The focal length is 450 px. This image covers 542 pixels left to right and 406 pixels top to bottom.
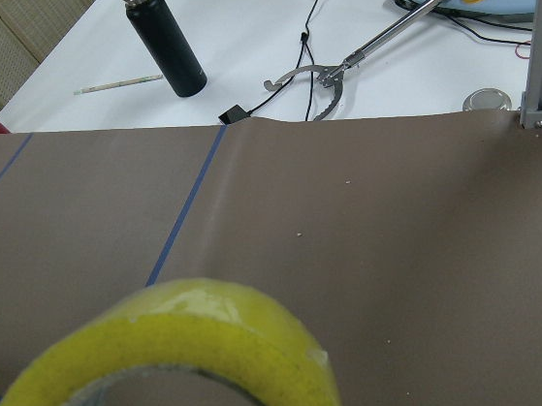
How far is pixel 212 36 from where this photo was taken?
100.5 centimetres

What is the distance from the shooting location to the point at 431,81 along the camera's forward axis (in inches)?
27.20

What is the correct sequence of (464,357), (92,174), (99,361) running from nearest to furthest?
(99,361), (464,357), (92,174)

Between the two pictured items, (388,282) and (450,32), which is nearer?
(388,282)

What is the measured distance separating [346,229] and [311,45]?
0.515m

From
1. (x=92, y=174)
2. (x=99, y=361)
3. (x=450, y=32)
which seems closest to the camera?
(x=99, y=361)

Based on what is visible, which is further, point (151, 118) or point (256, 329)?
point (151, 118)

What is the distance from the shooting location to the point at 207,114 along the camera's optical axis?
836 mm

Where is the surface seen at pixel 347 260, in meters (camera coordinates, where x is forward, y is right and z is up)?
(0.433, 0.075, -0.056)

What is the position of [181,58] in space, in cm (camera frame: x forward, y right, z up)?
(85.9, -16.9, 27.4)

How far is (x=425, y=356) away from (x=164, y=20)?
714mm

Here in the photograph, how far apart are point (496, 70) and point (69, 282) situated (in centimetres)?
66.2

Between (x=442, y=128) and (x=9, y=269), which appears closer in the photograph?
(x=442, y=128)

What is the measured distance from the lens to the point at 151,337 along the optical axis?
10.9 centimetres

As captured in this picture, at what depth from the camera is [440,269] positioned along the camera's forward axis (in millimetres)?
394

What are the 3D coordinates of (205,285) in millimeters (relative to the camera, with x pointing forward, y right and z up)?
(142, -21, -26)

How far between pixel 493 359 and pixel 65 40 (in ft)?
4.407

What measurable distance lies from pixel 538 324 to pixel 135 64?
97.7cm

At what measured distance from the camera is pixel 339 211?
0.471 metres

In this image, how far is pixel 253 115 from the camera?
0.789 m

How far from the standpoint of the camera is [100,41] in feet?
3.940

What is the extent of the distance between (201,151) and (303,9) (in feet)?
1.637

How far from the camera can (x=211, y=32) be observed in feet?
3.343
